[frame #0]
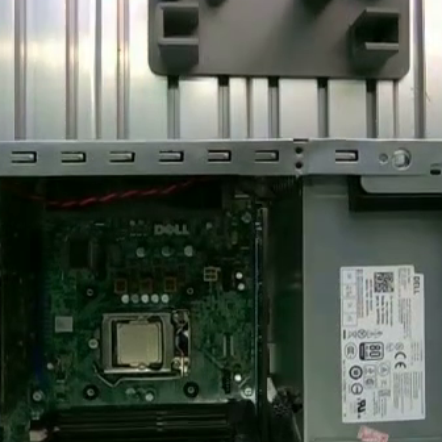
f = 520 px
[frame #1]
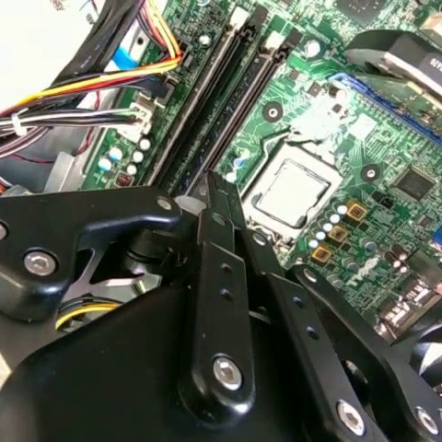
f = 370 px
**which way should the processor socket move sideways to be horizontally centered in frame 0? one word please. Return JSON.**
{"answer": "right"}

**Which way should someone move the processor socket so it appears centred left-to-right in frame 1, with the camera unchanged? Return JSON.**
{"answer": "left"}

